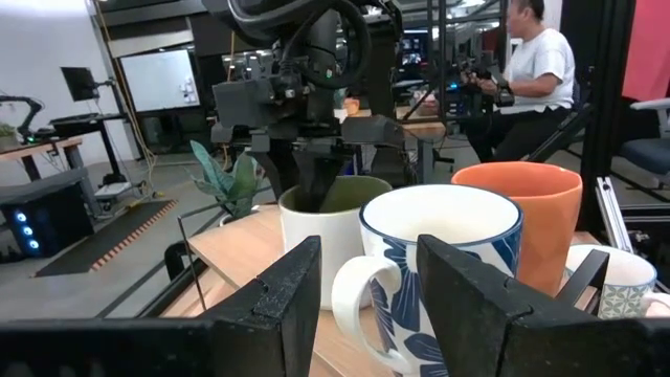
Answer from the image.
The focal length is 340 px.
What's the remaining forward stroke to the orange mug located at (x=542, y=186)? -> Approx. 6 inches.
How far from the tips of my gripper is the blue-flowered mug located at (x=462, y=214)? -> Approx. 4 inches.
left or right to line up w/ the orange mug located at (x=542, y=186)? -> Right.
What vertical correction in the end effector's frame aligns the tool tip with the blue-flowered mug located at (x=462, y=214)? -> Down 1 inch.
